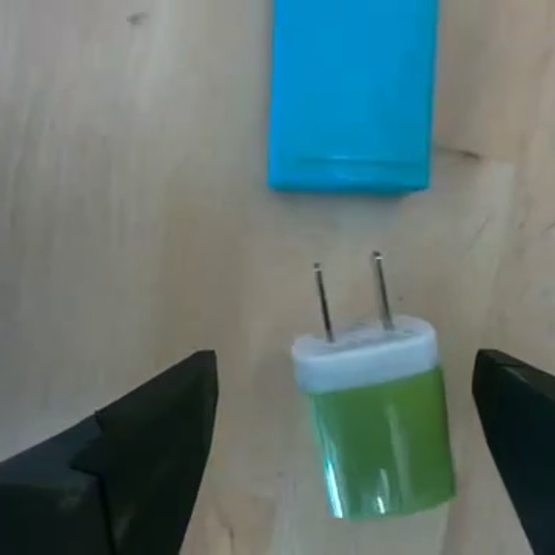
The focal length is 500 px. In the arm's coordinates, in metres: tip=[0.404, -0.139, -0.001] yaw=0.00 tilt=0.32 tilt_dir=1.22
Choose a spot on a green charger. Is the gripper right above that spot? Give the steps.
Green charger: at (369, 372)
Where the gripper would land: (349, 369)
Gap right in the image ~ -0.001 m
Gap up in the image ~ 0.005 m
Image right, in the arm's axes = (cos(yaw), sin(yaw)) = (cos(0.00), sin(0.00)) = (1.000, 0.000)
Image up, in the arm's axes = (-sin(yaw), cos(yaw)) = (0.000, 1.000)
Move = gap right * image right + gap up * image up = -0.001 * (1.000, 0.000) + 0.005 * (0.000, 1.000) = (-0.001, 0.005) m
New position = tip + move = (0.404, -0.139) + (-0.001, 0.005) = (0.403, -0.134) m
Distance to move = sqrt((-0.001)**2 + 0.005**2) = 0.005 m
Lined up (within 0.02 m)? 0.005 < 0.02, so yes
